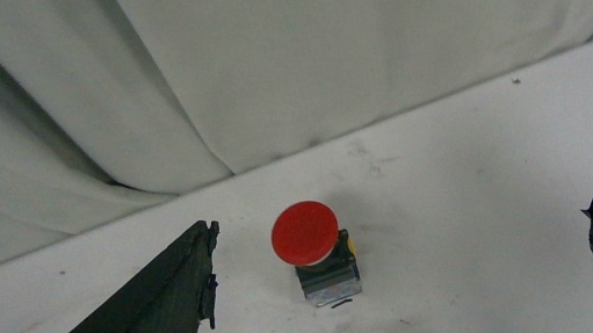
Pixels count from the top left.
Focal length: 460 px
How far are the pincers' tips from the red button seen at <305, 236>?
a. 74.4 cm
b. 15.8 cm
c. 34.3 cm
b.
